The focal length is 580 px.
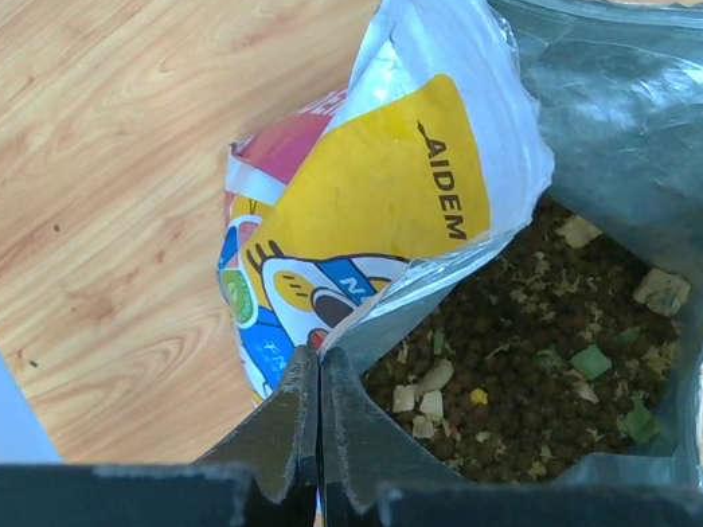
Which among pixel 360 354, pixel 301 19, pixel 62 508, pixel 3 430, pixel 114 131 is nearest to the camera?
pixel 62 508

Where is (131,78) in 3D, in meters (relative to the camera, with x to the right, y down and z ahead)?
(-0.167, -0.140, 0.438)

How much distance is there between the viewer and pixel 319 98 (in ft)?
1.37

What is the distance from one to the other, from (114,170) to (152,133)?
4.2 centimetres

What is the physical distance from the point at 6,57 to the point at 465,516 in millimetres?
535

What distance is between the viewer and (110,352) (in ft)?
1.52

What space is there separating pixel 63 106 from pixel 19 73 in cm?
4.6

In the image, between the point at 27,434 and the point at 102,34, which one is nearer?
the point at 102,34

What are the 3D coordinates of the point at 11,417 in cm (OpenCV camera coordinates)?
(-29.5, 13.4, 48.3)

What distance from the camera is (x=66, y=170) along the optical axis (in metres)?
0.45

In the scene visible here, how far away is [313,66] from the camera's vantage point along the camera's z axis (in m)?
0.41

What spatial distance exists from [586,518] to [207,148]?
430 mm

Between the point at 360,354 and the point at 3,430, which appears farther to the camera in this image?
the point at 3,430

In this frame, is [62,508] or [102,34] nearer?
[62,508]

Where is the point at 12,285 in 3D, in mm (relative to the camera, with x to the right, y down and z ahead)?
(-284, 19, 472)

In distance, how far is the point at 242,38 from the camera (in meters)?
0.42

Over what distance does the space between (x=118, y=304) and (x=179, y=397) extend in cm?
8.9

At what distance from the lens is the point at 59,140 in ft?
1.48

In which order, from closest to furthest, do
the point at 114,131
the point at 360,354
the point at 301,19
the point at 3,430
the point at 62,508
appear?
1. the point at 62,508
2. the point at 360,354
3. the point at 301,19
4. the point at 114,131
5. the point at 3,430

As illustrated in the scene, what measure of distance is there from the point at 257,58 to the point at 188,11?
0.06m

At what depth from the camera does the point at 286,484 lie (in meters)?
0.07

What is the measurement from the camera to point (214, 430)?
1.499 ft

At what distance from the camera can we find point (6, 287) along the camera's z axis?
47.3 centimetres
